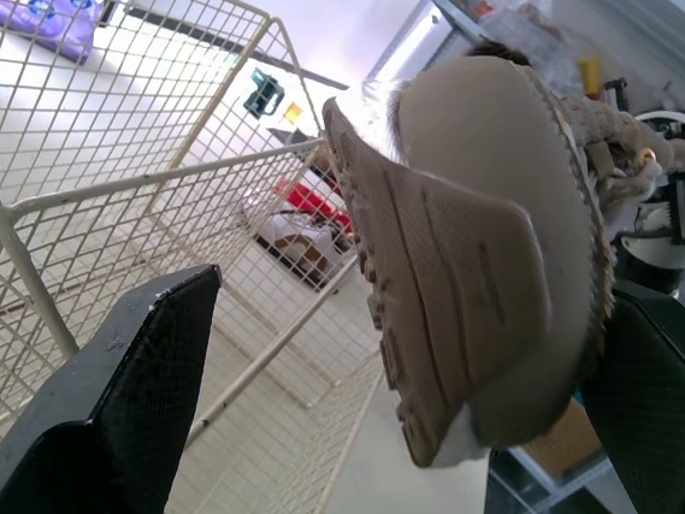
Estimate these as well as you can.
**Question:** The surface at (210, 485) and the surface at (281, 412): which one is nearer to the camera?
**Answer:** surface at (210, 485)

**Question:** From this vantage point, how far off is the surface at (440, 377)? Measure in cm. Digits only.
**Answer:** 7.4

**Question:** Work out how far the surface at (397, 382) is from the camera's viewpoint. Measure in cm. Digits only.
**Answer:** 8.2

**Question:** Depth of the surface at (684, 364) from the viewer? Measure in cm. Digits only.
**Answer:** 6.4

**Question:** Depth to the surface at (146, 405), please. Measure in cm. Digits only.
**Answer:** 6.7

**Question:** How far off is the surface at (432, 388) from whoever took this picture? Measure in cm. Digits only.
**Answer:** 7.5

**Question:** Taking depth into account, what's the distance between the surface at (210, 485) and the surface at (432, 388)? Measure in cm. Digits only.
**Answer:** 26.6

